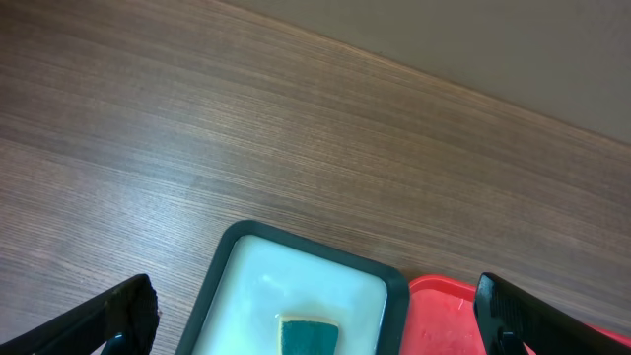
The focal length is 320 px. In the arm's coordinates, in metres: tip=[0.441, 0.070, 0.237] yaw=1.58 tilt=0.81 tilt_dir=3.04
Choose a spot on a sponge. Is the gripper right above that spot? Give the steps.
Sponge: at (308, 334)
Spot straight below the gripper: (284, 294)
Gap right in the picture ≈ 0.022 m
Gap up in the picture ≈ -0.034 m
Picture right, in the arm's axes = (cos(yaw), sin(yaw)) = (cos(1.58), sin(1.58)) = (-0.009, 1.000)
Picture up, in the arm's axes = (-sin(yaw), cos(yaw)) = (-1.000, -0.009)
Move = gap right × picture right + gap up × picture up = 0.022 × (-0.009, 1.000) + (-0.034) × (-1.000, -0.009) = (0.034, 0.022) m
New position = tip + move = (0.441, 0.070) + (0.034, 0.022) = (0.475, 0.092) m
Length of the move = √(0.034² + 0.022²) = 0.040 m
Lined up (within 0.02 m)? 0.040 ≥ 0.02, so no
